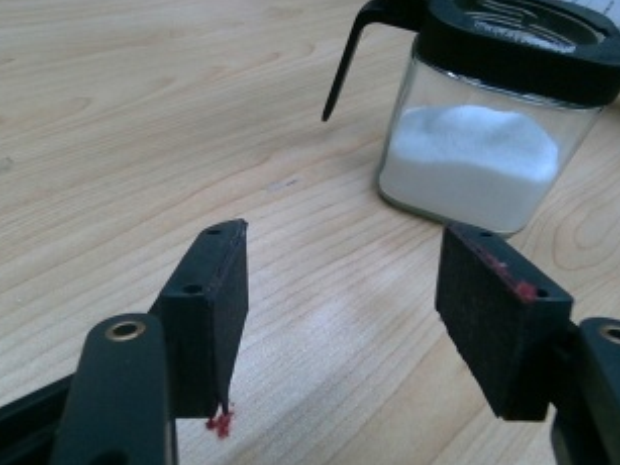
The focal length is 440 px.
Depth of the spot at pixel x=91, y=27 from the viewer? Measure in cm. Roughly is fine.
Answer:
It's 29 cm away.
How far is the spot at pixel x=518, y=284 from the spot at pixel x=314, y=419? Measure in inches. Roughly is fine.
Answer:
Best guess: 3 in.
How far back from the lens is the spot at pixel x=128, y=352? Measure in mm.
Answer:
60 mm.
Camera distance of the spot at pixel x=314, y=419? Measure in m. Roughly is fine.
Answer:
Approximately 0.13 m.
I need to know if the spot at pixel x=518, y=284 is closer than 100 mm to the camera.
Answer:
yes
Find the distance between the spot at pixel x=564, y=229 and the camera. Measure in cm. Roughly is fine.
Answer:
That's 21 cm.
